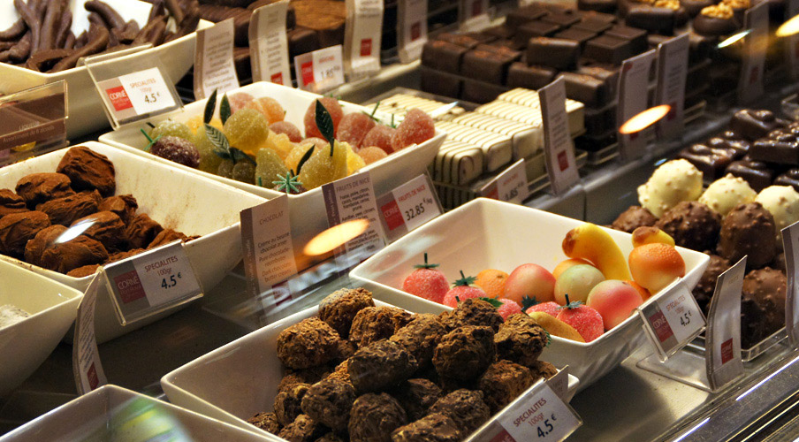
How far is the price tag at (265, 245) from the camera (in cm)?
99.1
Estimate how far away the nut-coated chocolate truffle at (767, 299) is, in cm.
108.1
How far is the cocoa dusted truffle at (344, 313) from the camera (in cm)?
94.5
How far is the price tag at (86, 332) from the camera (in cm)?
88.7
